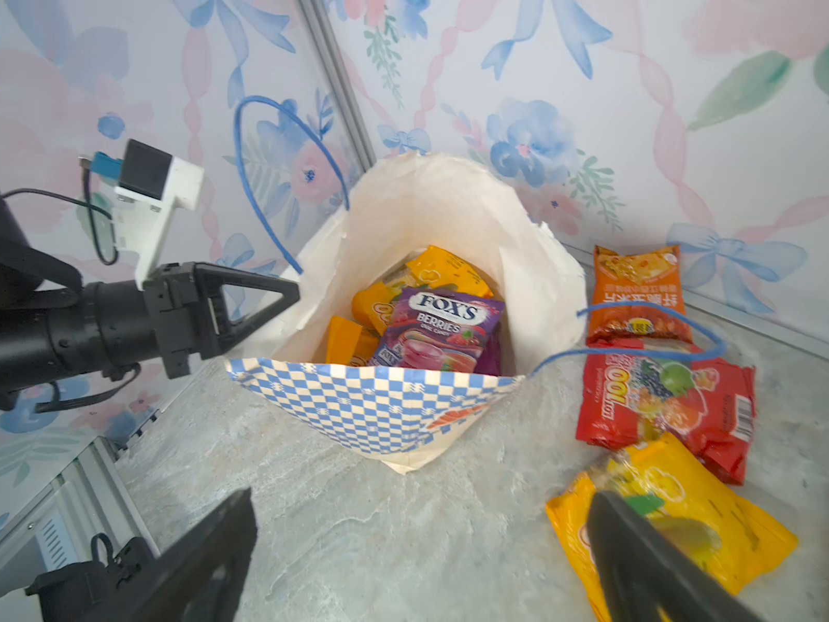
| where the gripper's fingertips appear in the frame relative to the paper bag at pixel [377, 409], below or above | below |
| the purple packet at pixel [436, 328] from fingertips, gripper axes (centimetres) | right by 0.7, then down by 12.0, then forward by 31.0 |
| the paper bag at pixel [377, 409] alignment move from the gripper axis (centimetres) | left by 4.9, then down by 13.1 |
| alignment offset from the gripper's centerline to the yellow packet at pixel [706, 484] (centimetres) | right by 27.9, then down by 21.3 |
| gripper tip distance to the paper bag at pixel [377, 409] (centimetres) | 23.4 |
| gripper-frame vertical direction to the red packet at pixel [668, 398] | down |
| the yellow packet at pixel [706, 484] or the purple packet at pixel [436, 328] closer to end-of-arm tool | purple packet |
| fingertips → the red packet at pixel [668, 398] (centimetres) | 42.4 |
